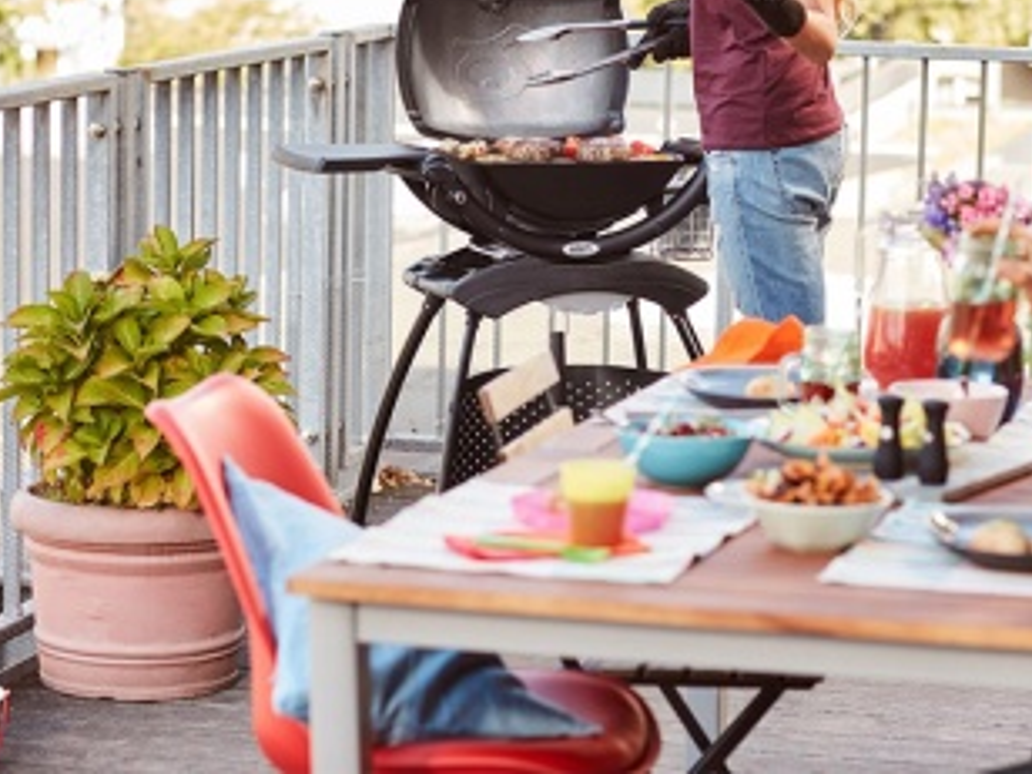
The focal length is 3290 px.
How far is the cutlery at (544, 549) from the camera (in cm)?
290.8
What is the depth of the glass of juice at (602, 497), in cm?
291.4
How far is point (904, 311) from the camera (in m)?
3.629
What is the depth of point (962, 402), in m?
3.552
